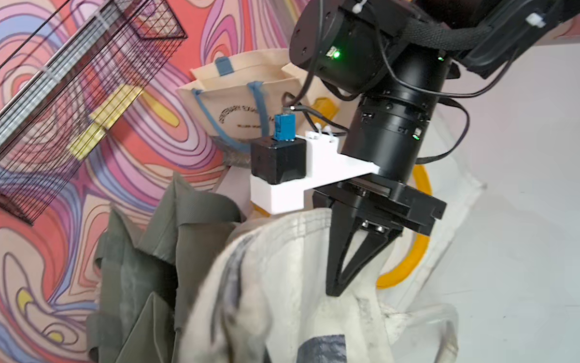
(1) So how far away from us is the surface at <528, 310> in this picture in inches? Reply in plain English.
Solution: The range from the camera to the surface at <528, 310> is 19.1 in.
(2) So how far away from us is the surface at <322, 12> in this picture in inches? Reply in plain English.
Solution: The range from the camera to the surface at <322, 12> is 9.0 in.
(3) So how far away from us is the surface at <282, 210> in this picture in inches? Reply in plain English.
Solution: The range from the camera to the surface at <282, 210> is 8.7 in.
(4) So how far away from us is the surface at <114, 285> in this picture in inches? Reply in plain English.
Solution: The range from the camera to the surface at <114, 285> is 15.9 in.
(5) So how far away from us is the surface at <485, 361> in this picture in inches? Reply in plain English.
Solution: The range from the camera to the surface at <485, 361> is 18.6 in.
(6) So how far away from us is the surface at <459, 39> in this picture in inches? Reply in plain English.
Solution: The range from the camera to the surface at <459, 39> is 9.4 in.
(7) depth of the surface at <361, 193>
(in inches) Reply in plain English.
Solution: Relative to the camera, the surface at <361, 193> sits at a depth of 10.2 in.
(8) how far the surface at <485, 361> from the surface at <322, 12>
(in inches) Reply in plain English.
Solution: The vector from the surface at <485, 361> to the surface at <322, 12> has a length of 17.7 in.
